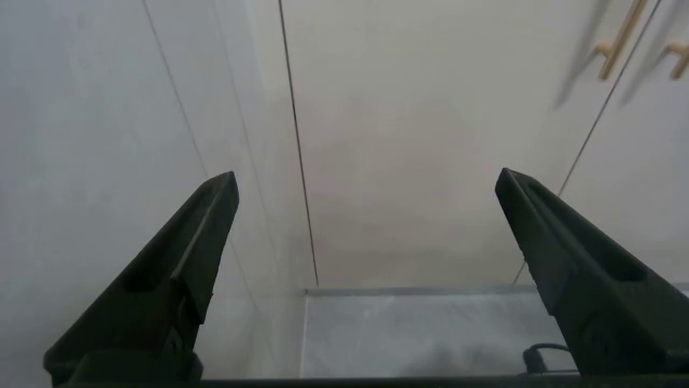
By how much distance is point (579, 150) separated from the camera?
481mm

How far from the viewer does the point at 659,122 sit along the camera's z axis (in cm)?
45.6

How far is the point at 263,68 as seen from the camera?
0.382 metres

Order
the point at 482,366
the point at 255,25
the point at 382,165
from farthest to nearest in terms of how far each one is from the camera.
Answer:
the point at 482,366, the point at 382,165, the point at 255,25

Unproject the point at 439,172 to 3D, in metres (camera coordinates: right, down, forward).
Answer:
(0.133, -0.036, 0.505)

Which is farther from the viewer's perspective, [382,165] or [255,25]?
[382,165]

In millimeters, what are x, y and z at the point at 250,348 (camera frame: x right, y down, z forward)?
(-100, 156, 358)

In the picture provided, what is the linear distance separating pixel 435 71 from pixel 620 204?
1.355 feet

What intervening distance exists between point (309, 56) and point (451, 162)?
243 mm

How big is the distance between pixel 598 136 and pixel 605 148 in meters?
0.028

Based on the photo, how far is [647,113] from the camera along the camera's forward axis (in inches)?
17.55

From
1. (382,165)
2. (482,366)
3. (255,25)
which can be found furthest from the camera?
(482,366)

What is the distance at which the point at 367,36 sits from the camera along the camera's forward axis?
1.185 feet

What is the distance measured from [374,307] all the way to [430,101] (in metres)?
0.494

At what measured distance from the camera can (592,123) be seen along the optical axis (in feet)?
1.482

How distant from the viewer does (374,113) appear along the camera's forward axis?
0.430 m

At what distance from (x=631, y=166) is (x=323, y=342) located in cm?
61.0

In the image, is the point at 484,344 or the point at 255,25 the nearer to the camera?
the point at 255,25

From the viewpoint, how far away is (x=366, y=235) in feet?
1.973

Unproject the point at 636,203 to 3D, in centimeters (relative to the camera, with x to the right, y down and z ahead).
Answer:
(47.0, 0.9, 56.3)

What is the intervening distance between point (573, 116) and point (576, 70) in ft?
0.217

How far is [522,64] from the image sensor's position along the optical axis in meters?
0.393

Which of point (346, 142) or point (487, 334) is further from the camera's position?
point (487, 334)
